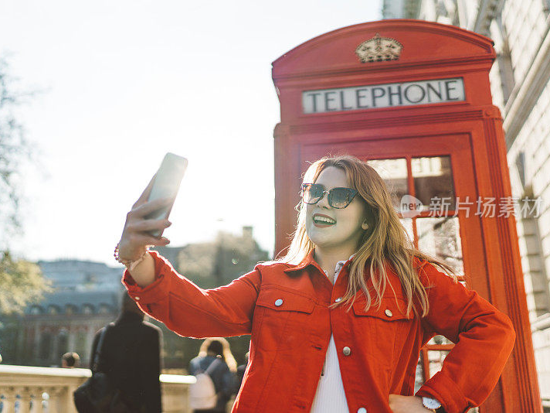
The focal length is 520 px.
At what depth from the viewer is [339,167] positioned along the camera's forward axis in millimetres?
2034

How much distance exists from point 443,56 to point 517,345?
1.55 metres

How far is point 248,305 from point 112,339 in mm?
2852

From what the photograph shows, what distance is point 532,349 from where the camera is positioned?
2.45 m

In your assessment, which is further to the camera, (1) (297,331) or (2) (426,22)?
(2) (426,22)

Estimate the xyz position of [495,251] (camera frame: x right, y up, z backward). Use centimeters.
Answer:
(107, -22, -256)

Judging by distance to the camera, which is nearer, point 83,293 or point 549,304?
point 549,304

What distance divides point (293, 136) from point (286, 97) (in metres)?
0.26

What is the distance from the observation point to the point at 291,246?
2.14 m

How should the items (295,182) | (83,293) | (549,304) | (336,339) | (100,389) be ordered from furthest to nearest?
(83,293)
(549,304)
(100,389)
(295,182)
(336,339)

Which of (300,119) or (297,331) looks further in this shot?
(300,119)

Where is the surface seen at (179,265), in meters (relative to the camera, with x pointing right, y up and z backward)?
(-5.91, -3.66, -32.12)

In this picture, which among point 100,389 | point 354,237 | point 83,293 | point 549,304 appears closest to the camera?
point 354,237

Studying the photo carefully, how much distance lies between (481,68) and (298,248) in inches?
61.9

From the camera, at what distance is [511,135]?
9.63m

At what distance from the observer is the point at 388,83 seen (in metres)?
2.94

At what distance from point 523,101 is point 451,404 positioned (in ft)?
27.0

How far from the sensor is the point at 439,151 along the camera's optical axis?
9.07 feet

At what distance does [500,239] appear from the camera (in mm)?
2578

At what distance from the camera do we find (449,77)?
2.89 meters

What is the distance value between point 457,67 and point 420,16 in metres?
17.8

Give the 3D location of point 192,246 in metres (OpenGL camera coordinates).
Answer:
(-5.39, -2.61, -34.04)

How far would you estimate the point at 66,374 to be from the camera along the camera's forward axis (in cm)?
485
